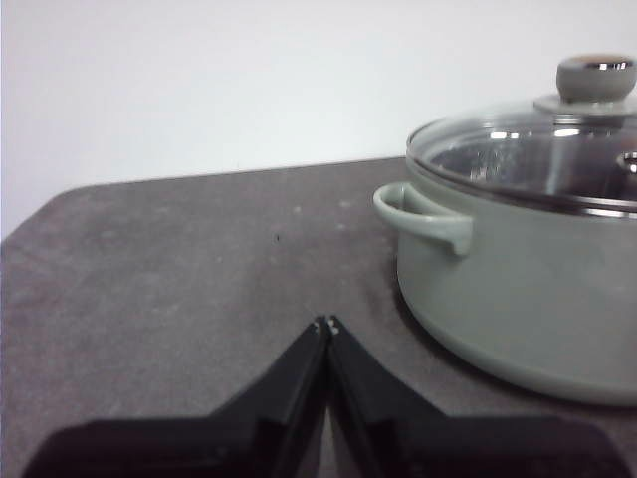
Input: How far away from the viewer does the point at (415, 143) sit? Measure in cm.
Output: 33.6 centimeters.
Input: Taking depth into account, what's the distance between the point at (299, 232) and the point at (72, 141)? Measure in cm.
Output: 45.2 centimeters.
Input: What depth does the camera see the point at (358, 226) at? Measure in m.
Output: 0.546 meters.
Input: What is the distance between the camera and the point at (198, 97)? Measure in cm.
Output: 73.6 centimeters.
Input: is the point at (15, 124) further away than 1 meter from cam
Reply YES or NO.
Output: NO.
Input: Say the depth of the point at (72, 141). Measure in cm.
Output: 73.7 centimeters.
